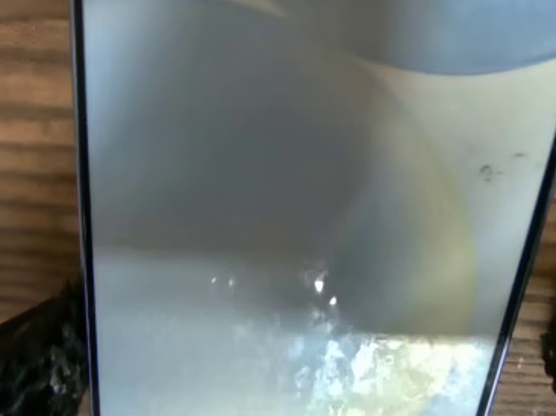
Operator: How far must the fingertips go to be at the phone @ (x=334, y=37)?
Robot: approx 5.4 centimetres
